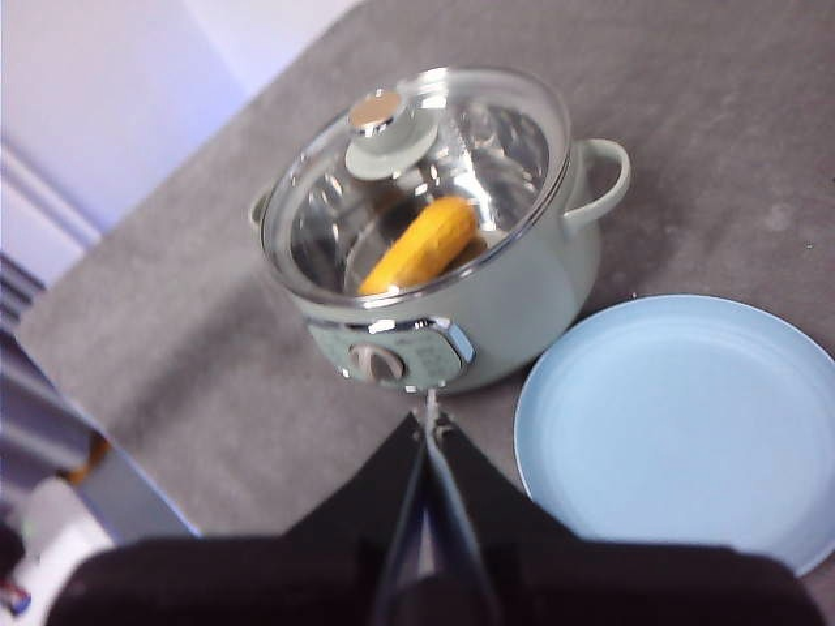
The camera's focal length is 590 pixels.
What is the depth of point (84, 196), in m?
1.361
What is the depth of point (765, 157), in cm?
49.5
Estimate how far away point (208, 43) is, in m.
1.425
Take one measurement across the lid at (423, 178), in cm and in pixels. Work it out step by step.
Physical span ~ 23.4 cm
Endpoints: (284, 284), (546, 87)
Span in the image = sqrt((546 - 284)**2 + (284 - 87)**2) = 328 px
